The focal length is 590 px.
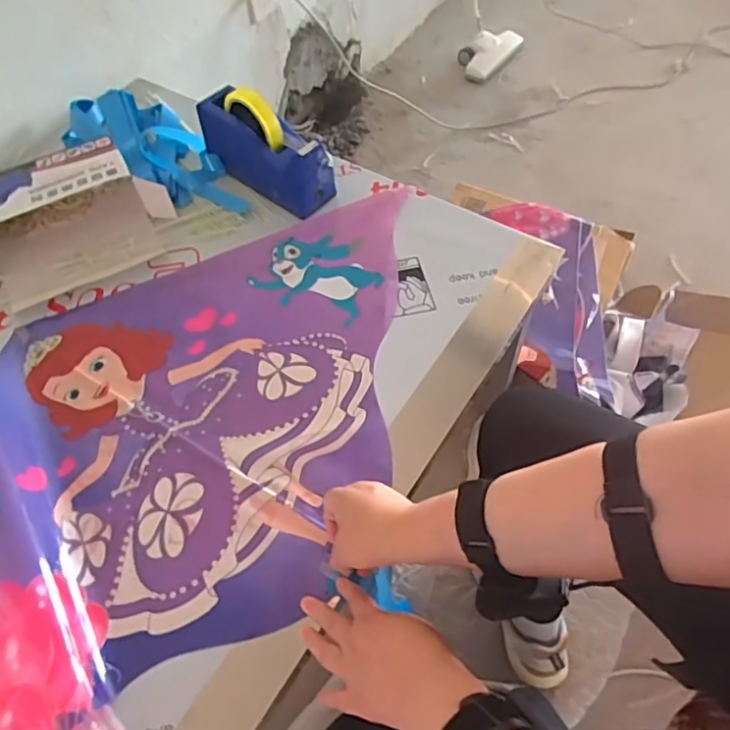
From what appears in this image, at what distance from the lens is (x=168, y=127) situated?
88.8 cm

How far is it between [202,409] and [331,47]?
3.687 ft

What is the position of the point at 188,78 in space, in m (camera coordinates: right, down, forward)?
(-0.339, -0.552, 1.134)

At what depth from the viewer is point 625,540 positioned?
0.35 metres

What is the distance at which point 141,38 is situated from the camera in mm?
1020

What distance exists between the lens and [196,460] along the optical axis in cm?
62.9

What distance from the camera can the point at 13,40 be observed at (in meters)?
0.88

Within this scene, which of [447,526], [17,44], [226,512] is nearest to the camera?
[447,526]

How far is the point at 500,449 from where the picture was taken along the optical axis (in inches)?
24.32

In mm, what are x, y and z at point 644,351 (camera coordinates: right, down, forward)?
(547, -26, 1156)

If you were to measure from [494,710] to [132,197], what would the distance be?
0.77 metres

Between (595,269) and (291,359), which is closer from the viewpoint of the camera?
(291,359)

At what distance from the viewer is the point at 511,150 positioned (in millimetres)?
1490

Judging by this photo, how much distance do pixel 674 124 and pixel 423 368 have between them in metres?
1.26

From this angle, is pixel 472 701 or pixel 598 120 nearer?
pixel 472 701

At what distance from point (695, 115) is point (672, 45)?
0.27 meters

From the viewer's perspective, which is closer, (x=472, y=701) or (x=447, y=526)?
(x=472, y=701)

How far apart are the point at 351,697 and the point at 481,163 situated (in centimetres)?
129.1

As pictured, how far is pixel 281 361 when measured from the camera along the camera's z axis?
2.269ft

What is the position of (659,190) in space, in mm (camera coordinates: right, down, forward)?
(692, -409, 1383)

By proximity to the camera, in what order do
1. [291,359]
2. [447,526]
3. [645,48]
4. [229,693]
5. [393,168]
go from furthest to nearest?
[645,48] > [393,168] > [291,359] > [229,693] > [447,526]

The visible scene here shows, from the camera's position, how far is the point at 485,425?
619mm

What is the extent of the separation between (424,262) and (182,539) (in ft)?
1.42
